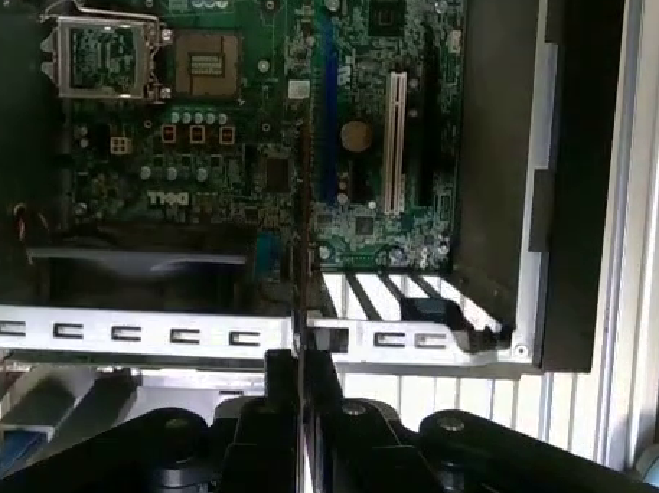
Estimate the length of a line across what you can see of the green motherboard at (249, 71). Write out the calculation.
Real span ≈ 24.4 cm
Edges: (66, 68), (460, 75)
Apparent span = sqrt((460 - 66)^2 + (75 - 68)^2) = 394 px
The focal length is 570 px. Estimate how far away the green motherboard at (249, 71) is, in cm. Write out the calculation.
Depth = focal length * real span / apparent span = 570 * 24.4 / 394 = 35.3 cm
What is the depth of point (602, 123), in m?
0.203
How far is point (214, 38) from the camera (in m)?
0.352
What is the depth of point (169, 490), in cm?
10.2
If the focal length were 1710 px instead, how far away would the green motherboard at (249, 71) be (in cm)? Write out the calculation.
Depth = focal length * real span / apparent span = 1710 * 24.4 / 394 = 105.9 cm
